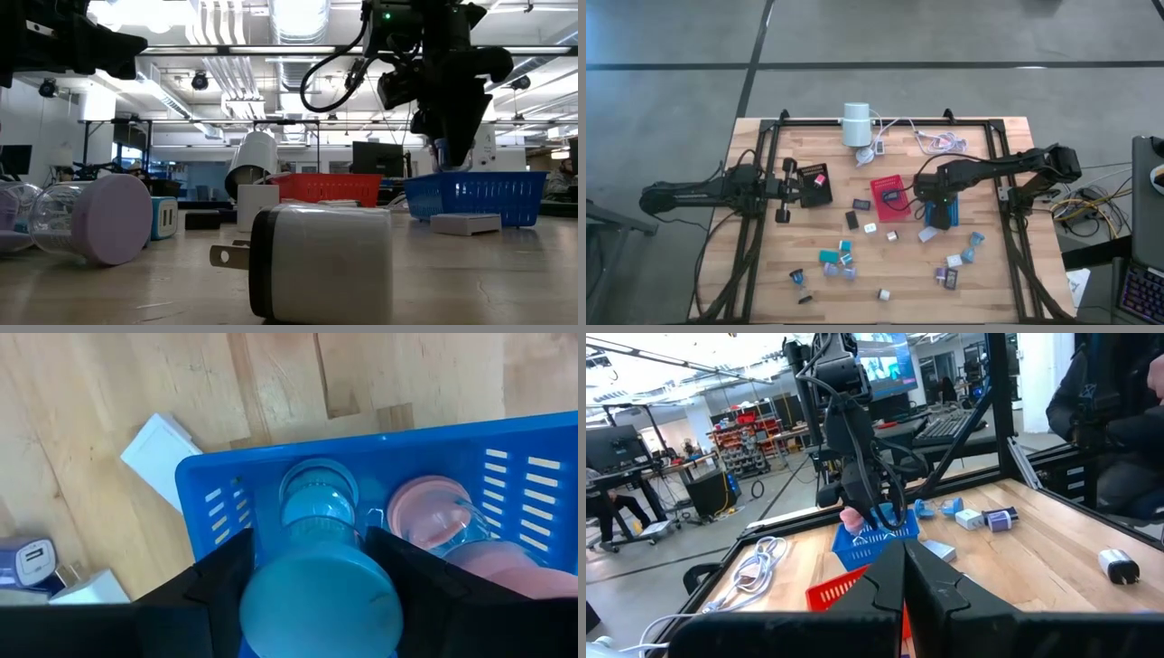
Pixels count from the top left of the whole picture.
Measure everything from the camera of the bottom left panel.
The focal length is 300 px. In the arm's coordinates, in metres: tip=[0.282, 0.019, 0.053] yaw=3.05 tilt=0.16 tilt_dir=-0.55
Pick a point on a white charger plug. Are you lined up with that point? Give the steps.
White charger plug: pixel (90, 587)
Going straight down, the gripper lands at: (315, 542)
Offset right in the picture ≈ -0.143 m
Offset up in the picture ≈ -0.062 m
Picture right, in the arm's axes = (cos(yaw), sin(yaw)) = (cos(3.05), sin(3.05)) = (-0.996, 0.091)
Picture up, in the arm's axes = (-sin(yaw), cos(yaw)) = (-0.091, -0.996)
Move = offset right × picture right + offset up × picture up = -0.143 × (-0.996, 0.091) + (-0.062) × (-0.091, -0.996) = (0.148, 0.049) m
Goal = tip + move = (0.282, 0.019) + (0.148, 0.049) = (0.430, 0.068) m
Distance to move = √(0.148² + 0.049²) = 0.156 m
Lined up (within 0.02 m)? 0.156 ≥ 0.02, so no
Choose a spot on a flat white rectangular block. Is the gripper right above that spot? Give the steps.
Flat white rectangular block: pixel (162, 458)
Going straight down, the gripper lands at: (315, 542)
Offset right in the picture ≈ -0.085 m
Offset up in the picture ≈ 0.021 m
Picture right, in the arm's axes = (cos(yaw), sin(yaw)) = (cos(3.05), sin(3.05)) = (-0.996, 0.091)
Picture up, in the arm's axes = (-sin(yaw), cos(yaw)) = (-0.091, -0.996)
Move = offset right × picture right + offset up × picture up = -0.085 × (-0.996, 0.091) + 0.021 × (-0.091, -0.996) = (0.083, -0.029) m
Goal = tip + move = (0.282, 0.019) + (0.083, -0.029) = (0.365, -0.010) m
Distance to move = √(0.083² + (-0.029)²) = 0.088 m
Lined up (within 0.02 m)? 0.088 ≥ 0.02, so no
